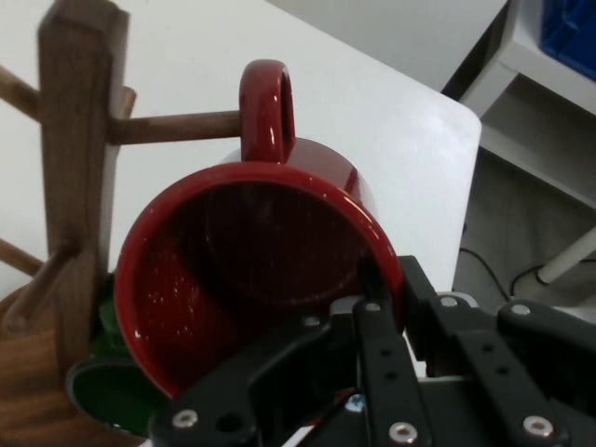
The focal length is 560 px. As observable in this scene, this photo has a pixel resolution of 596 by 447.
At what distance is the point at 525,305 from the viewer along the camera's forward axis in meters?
0.15

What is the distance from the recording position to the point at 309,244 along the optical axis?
241 millimetres

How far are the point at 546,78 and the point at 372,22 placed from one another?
14.95 inches

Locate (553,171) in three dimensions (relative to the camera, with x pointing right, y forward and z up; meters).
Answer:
(0.623, 1.388, 0.125)

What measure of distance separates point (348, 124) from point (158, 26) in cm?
25.2

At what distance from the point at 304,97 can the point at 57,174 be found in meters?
0.51

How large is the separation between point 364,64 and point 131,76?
0.32m

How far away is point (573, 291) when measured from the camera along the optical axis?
59.86 inches

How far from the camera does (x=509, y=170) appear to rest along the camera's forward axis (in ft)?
5.61

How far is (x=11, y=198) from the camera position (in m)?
0.48

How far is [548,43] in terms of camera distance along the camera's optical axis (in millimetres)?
1144

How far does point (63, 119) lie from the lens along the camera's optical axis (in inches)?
7.40

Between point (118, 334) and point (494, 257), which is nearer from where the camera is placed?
point (118, 334)

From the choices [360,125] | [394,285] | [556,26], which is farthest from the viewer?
[556,26]

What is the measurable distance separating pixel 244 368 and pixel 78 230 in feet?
0.46

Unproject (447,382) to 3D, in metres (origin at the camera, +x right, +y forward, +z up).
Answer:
(0.031, 0.120, -0.034)

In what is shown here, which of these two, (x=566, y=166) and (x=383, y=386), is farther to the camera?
(x=566, y=166)

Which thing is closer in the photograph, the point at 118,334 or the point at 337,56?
the point at 118,334

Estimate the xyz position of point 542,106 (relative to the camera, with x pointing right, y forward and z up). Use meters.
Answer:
(0.658, 1.534, 0.314)

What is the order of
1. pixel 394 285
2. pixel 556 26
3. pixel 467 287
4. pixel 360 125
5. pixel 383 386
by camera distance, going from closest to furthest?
pixel 383 386 → pixel 394 285 → pixel 360 125 → pixel 556 26 → pixel 467 287

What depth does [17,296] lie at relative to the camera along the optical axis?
1.292 feet

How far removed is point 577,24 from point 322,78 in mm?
656

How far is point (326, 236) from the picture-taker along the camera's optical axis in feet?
0.78
